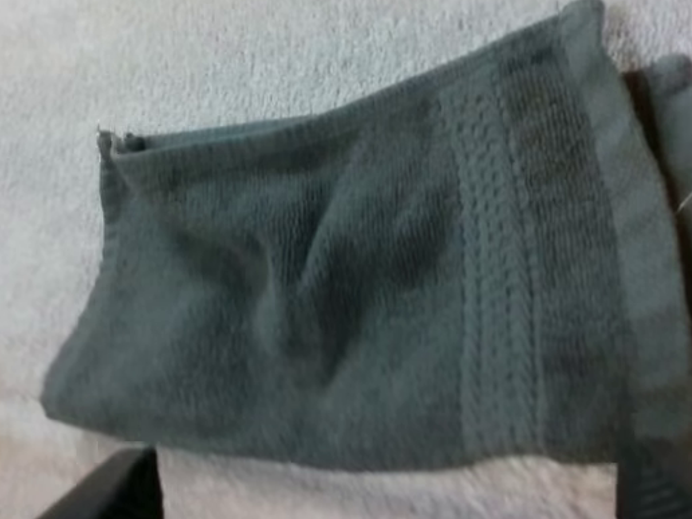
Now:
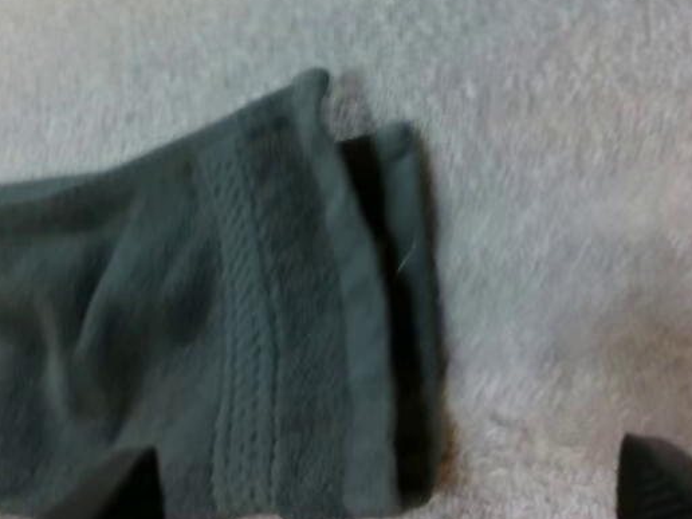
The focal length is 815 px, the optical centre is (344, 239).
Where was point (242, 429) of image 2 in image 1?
[489, 366]
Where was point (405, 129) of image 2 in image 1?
[686, 61]
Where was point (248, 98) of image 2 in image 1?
[487, 37]
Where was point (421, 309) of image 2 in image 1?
out of view
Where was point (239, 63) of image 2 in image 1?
[477, 4]
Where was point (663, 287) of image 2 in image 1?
out of view
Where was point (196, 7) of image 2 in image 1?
out of view
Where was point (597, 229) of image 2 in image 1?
out of view
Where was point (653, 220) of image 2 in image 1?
out of view
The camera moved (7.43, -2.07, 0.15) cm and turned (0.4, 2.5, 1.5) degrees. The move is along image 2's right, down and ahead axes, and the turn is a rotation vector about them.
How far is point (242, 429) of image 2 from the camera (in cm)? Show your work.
In image 1: (489, 366)
Lens distortion: small
Without the rotation = (489, 366) rotated by (-0.4, -2.5, -1.5) degrees = (456, 368)
Parallax in x = 456 - 242 = 214 px
Pixels from centre = 456 - 344 = 112 px
Depth = (focal length * move right - pixels from centre * move ahead) / parallax = (815 * 7.43 - 112 * 0.15) / 214 = (6055.45 - 16.8) / 214 = 6038.65 / 214 = 28.2 cm
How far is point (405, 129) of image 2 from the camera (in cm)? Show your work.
In image 1: (686, 61)
Lens distortion: small
Without the rotation = (686, 61) rotated by (-0.4, -2.5, -1.5) degrees = (640, 62)
Parallax in x = 640 - 405 = 235 px
Pixels from centre = 640 - 344 = 296 px
Depth = (focal length * move right - pixels from centre * move ahead) / parallax = (815 * 7.43 - 296 * 0.15) / 235 = (6055.45 - 44.4) / 235 = 6011.05 / 235 = 25.6 cm
